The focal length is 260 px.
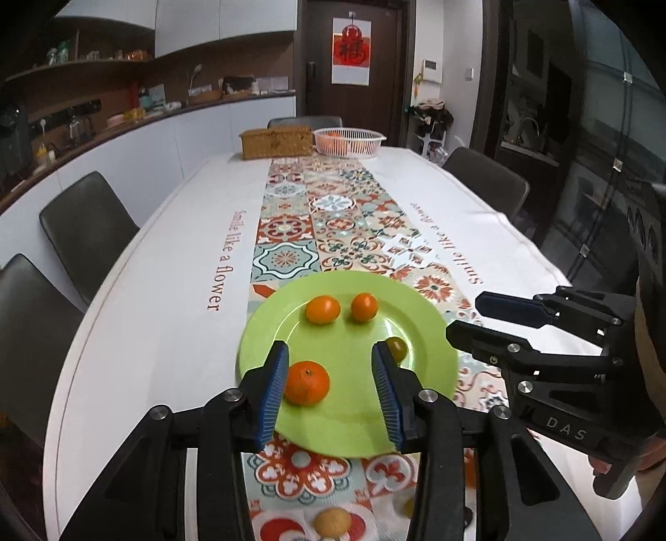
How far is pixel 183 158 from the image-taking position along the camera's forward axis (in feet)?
4.94

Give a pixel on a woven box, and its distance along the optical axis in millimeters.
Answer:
(277,142), 785 millimeters

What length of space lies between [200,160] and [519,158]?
8.399ft

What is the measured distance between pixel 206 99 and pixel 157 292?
181.0cm

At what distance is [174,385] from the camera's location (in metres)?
0.22

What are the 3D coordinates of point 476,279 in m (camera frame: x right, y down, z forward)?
(0.228, -0.004, 0.352)

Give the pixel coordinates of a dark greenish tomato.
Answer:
(398, 348)

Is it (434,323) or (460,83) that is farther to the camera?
(460,83)

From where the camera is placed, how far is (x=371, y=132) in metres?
0.89

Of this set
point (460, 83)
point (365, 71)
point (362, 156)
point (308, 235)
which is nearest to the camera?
point (308, 235)

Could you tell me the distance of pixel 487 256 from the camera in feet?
1.32

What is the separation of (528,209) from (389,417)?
2.71 meters

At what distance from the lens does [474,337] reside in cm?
12.7

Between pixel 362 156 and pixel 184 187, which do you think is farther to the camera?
pixel 362 156

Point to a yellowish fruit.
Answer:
[332, 522]

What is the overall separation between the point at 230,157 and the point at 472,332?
1.03 meters

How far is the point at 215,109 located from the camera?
1.34 metres

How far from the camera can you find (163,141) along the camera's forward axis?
1201 millimetres

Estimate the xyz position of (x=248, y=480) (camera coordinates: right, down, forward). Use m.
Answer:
(-0.068, 0.165, 0.158)

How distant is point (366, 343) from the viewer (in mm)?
264

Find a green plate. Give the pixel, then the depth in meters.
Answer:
[429,329], 0.263 meters
